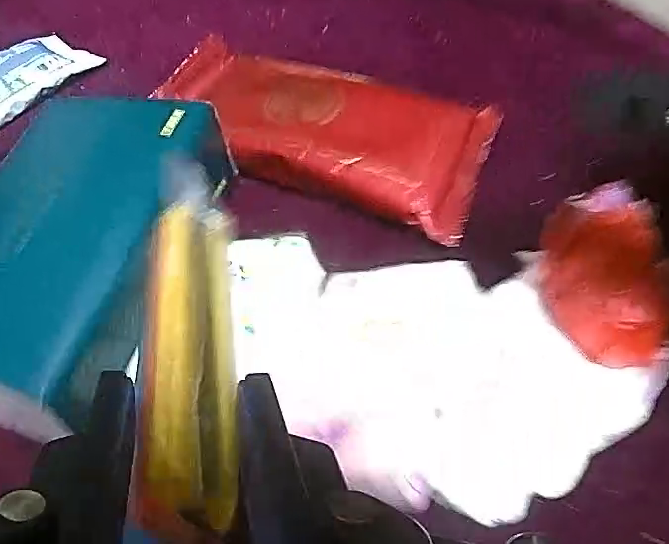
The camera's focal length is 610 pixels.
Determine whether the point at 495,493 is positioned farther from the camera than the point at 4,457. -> No.
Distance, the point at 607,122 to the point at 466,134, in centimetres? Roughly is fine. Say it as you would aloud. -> Eleven centimetres.
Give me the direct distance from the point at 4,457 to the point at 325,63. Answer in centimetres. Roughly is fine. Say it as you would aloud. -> Twenty-seven centimetres.
